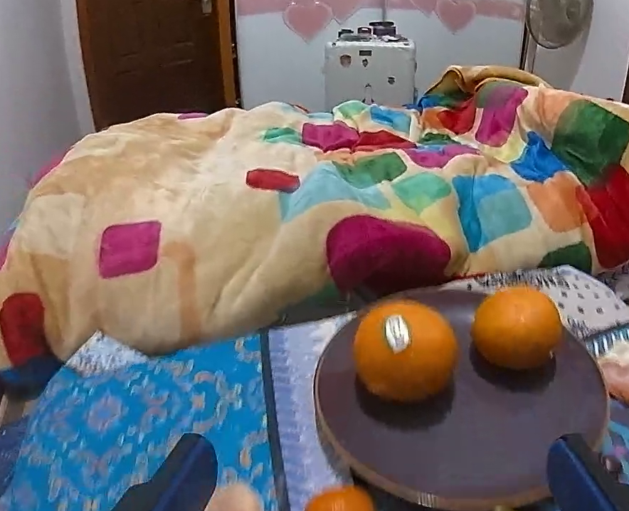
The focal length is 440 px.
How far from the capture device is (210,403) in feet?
0.964

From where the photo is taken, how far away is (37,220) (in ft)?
1.967

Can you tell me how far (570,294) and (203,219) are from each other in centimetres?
44.7

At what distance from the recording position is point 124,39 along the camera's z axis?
7.248 ft

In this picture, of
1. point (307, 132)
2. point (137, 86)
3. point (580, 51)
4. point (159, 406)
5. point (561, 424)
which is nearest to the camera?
point (561, 424)

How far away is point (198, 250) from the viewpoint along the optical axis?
0.537 metres

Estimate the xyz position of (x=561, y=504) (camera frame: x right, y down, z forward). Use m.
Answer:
(0.060, 0.060, 0.082)

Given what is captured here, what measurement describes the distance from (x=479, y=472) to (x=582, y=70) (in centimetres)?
204.8

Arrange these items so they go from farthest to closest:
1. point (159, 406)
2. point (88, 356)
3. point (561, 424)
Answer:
1. point (88, 356)
2. point (159, 406)
3. point (561, 424)

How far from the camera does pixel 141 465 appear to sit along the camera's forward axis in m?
0.253

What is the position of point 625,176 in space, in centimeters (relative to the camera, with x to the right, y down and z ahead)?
(48.5, -14.6, 56.3)

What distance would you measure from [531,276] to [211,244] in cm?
37.3

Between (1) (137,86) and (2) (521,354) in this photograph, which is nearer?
(2) (521,354)

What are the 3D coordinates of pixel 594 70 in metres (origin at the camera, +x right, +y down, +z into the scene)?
(1.182, -0.882, 1.529)

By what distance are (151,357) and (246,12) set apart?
178.0cm

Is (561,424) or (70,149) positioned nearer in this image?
(561,424)

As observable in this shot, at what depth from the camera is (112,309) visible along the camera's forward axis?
0.518 metres

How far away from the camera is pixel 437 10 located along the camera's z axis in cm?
183.2

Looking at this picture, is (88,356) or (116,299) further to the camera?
(116,299)

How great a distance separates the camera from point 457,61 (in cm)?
196.9

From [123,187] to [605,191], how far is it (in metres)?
0.767

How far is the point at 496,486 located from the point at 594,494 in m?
0.156

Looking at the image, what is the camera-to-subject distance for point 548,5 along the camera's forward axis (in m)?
1.359
